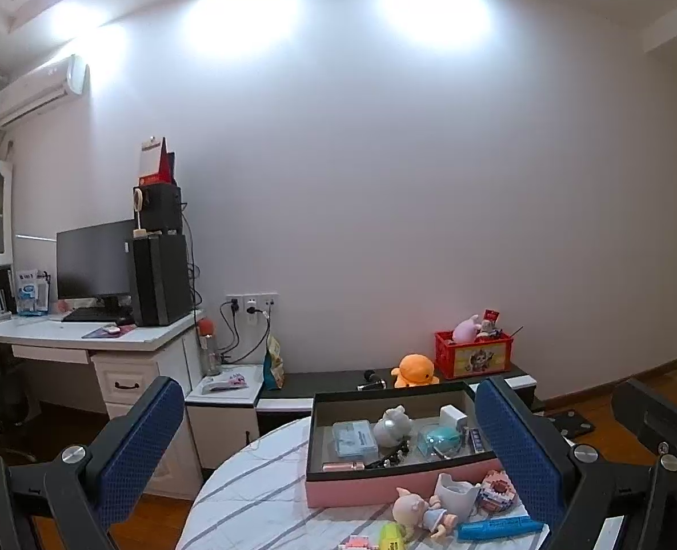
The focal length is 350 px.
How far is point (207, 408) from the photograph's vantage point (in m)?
1.247

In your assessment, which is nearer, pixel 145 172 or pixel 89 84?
pixel 145 172

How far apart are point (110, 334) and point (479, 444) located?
129.3 centimetres

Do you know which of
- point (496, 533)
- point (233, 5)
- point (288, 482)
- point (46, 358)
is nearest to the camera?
point (496, 533)

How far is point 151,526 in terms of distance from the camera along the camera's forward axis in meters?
0.963

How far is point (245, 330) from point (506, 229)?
1.367 metres

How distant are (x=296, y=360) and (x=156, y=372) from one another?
2.331 ft

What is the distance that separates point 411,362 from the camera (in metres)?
1.376

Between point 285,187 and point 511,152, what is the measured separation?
1.152 meters

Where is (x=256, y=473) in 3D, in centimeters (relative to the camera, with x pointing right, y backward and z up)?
(-11.6, -44.0, -28.7)

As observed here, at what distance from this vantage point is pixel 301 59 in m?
1.507

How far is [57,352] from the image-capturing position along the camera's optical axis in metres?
1.053

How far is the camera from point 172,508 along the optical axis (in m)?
1.101

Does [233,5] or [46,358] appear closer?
[46,358]

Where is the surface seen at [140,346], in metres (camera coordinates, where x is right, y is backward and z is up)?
(-0.689, -1.071, -0.252)

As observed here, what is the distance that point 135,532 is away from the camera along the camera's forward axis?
0.909m

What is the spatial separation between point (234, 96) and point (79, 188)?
1022 millimetres

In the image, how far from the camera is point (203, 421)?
4.120ft

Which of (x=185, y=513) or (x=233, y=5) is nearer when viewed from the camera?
(x=185, y=513)

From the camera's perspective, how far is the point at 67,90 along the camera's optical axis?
4.515 ft

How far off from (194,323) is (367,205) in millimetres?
948

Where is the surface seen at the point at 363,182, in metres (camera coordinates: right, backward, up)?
(0.114, -1.572, 0.423)

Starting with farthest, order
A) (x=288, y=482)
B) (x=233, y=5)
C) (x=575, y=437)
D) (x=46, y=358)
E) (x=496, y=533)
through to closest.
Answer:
(x=233, y=5)
(x=575, y=437)
(x=46, y=358)
(x=288, y=482)
(x=496, y=533)
